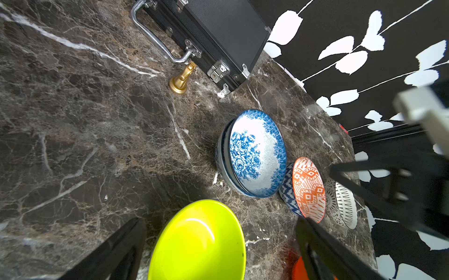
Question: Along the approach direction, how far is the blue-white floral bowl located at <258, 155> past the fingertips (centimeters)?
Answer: Approximately 17.0 cm

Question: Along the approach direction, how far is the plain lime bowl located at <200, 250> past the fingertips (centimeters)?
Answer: Approximately 5.6 cm

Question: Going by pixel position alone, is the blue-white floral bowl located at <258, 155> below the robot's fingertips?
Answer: No

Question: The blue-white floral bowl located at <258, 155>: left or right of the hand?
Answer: Right

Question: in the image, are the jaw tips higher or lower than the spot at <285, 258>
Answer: Higher

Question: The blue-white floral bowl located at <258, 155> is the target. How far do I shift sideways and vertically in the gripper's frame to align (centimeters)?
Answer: 6.6 cm to the right; 6.5 cm down

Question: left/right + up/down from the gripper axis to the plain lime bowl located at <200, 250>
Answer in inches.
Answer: 1.0 in to the left; 5.0 in down

